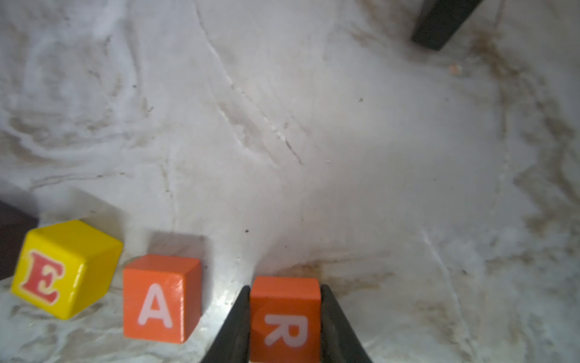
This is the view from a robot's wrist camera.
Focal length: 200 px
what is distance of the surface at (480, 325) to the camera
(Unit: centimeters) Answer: 9.3 cm
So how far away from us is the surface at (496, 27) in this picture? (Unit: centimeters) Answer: 8.6 cm
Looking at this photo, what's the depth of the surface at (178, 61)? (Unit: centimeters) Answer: 9.7 cm
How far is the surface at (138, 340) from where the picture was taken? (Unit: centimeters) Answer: 10.6 cm
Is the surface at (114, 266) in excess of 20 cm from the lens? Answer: no
